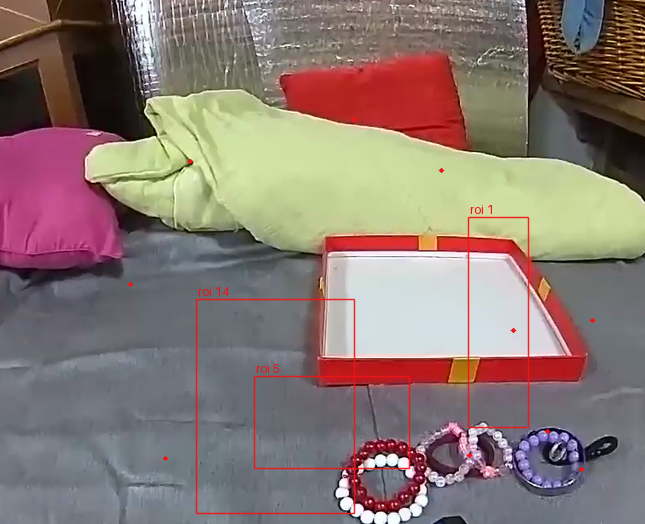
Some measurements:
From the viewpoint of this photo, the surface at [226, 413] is 0.41 metres away.
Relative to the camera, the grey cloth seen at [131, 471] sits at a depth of 0.35 metres.
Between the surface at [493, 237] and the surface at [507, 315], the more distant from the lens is the surface at [493, 237].
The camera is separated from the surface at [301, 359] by 0.48 metres.
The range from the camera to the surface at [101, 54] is 1.06 metres.
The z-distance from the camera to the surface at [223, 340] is 0.51 metres.
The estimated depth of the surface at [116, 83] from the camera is 1.13 metres.
